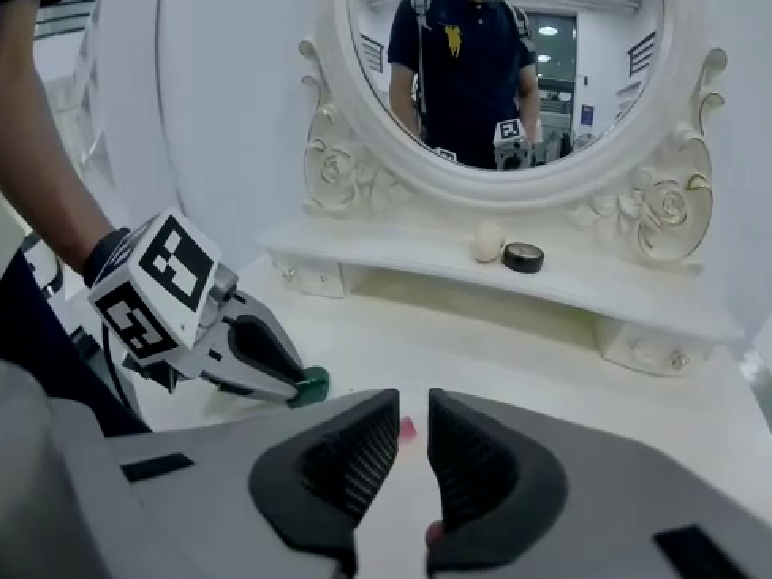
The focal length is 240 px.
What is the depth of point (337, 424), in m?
0.069
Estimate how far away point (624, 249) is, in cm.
27.6
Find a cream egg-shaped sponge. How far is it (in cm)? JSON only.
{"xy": [488, 242], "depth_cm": 27.6}
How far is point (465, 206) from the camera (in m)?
0.336
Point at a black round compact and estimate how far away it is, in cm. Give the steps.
Pixel: (526, 255)
Edge pixels: (502, 257), (543, 257)
Apparent span = 543 − 502 = 41 px
Real span ≈ 4.8 cm
Depth = focal length × real span ÷ apparent span = 240 × 4.8 ÷ 41 = 28.1 cm
